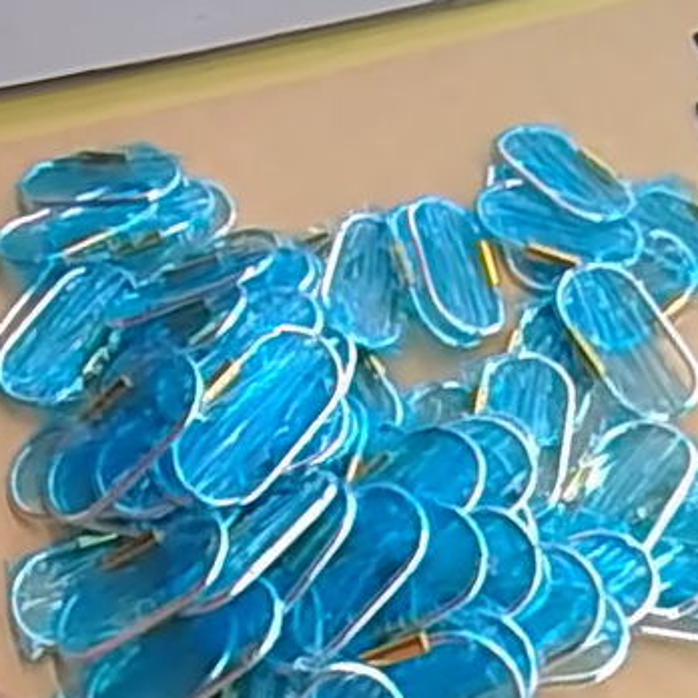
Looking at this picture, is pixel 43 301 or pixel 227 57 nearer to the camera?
pixel 43 301

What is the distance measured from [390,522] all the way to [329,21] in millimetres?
236

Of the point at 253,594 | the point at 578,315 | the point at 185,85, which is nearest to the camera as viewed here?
the point at 253,594

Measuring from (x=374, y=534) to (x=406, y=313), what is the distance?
0.321 feet

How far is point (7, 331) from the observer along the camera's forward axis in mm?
374

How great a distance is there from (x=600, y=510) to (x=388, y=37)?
8.54 inches

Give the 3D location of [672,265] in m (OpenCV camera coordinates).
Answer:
(0.113, -0.030, 0.421)

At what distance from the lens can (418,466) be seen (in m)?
0.338

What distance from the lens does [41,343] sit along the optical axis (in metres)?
0.372

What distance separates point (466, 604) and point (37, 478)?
131 millimetres

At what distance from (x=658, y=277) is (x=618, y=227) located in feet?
0.073

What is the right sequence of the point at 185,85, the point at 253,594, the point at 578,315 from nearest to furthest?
the point at 253,594 → the point at 578,315 → the point at 185,85

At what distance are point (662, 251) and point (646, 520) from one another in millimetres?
107

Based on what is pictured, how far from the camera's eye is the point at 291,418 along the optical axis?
338 millimetres

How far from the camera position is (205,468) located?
329 millimetres

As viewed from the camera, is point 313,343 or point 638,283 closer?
point 313,343

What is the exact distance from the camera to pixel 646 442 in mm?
380

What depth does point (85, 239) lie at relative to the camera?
38.8 cm

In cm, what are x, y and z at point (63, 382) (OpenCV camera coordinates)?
(-9.1, 1.1, 36.7)

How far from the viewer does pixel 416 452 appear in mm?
341

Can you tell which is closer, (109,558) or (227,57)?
(109,558)

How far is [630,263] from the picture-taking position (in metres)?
0.416

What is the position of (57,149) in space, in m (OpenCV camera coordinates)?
(-0.109, -0.075, 0.428)
